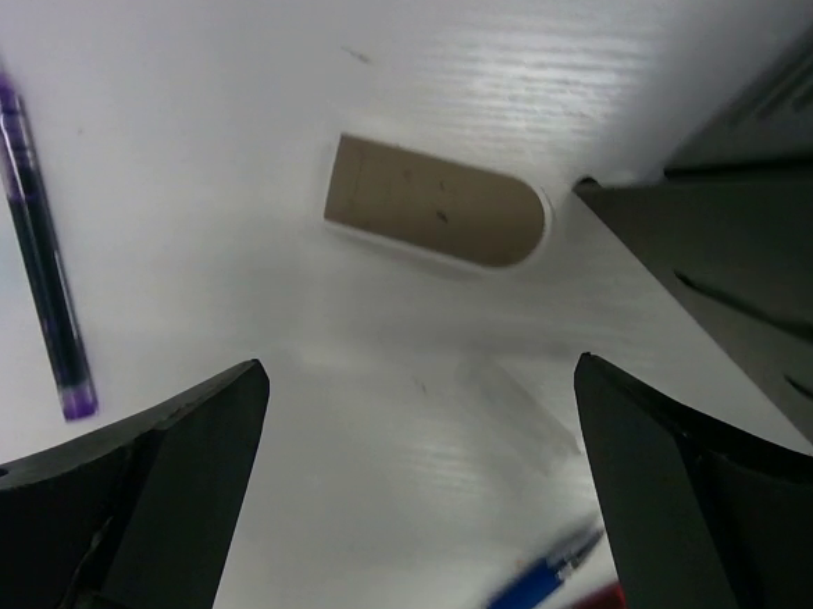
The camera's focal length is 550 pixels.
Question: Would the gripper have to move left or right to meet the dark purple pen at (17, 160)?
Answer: left

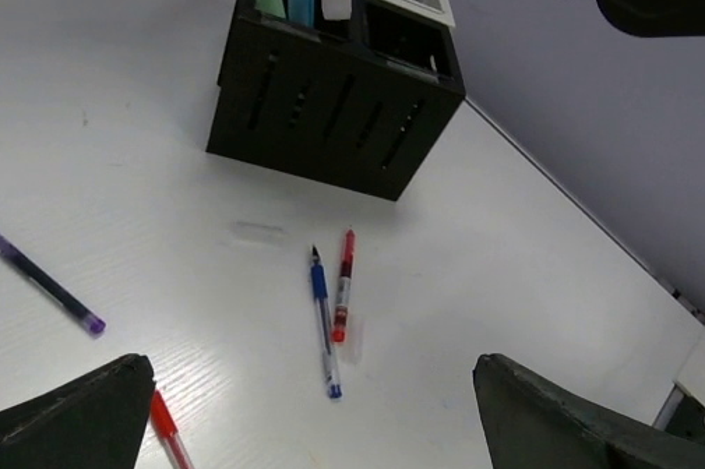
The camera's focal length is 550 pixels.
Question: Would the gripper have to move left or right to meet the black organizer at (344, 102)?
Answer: right

